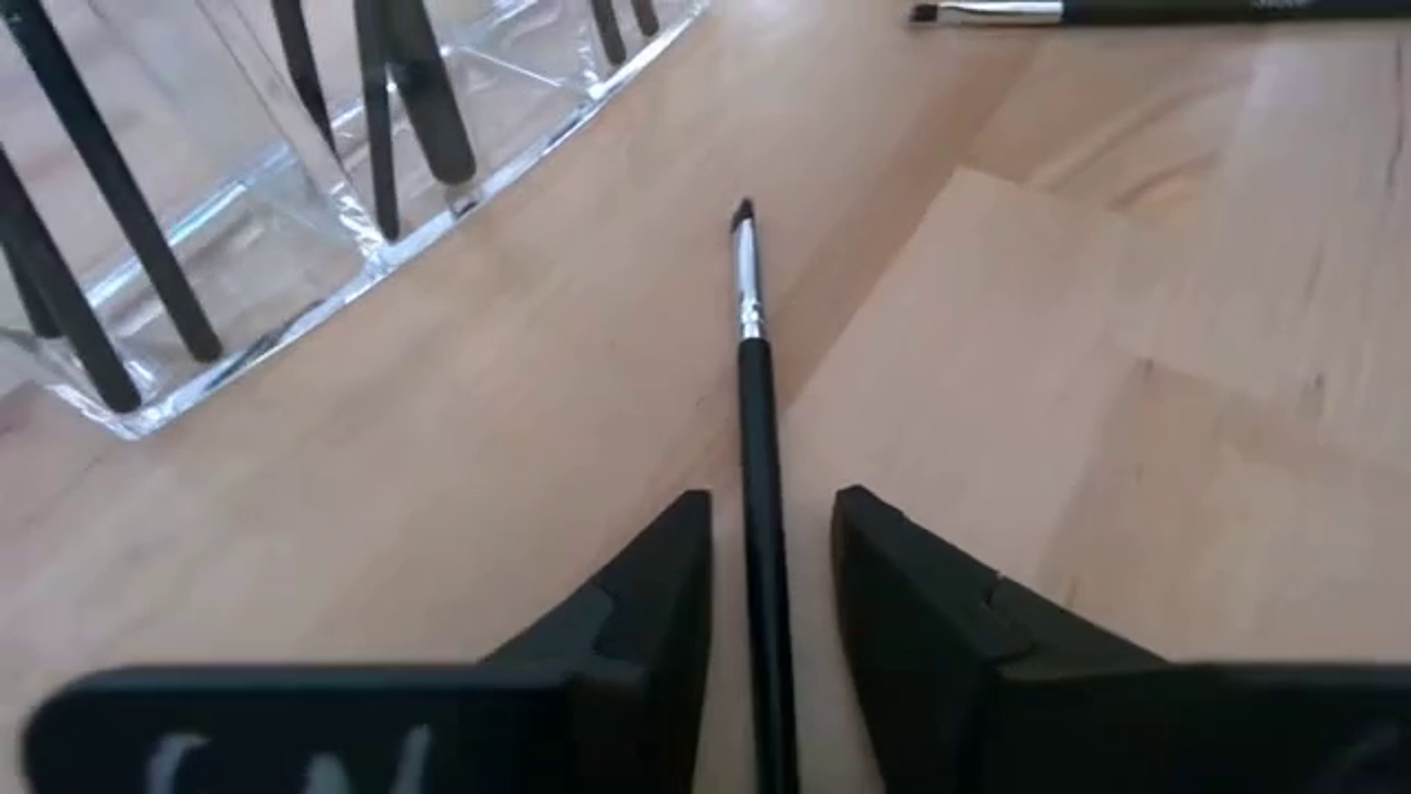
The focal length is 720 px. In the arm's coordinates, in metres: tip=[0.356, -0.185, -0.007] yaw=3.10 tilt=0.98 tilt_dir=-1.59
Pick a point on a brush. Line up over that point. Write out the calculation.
Brush: pixel (757, 398)
Going straight down, the gripper lands at: (777, 527)
Gap right in the image ≈ -0.003 m
Gap up in the image ≈ 0.024 m
Image right, in the arm's axes = (cos(yaw), sin(yaw)) = (cos(3.10), sin(3.10)) = (-0.999, 0.042)
Image up, in the arm's axes = (-sin(yaw), cos(yaw)) = (-0.042, -0.999)
Move = gap right · image right + gap up · image up = -0.003 · (-0.999, 0.042) + 0.024 · (-0.042, -0.999) = (0.002, -0.024) m
New position = tip + move = (0.356, -0.185) + (0.002, -0.024) = (0.358, -0.209) m
Distance to move = √(0.002² + (-0.024)²) = 0.024 m
Already lined up (within 0.02 m)? 0.024 ≥ 0.02, so no
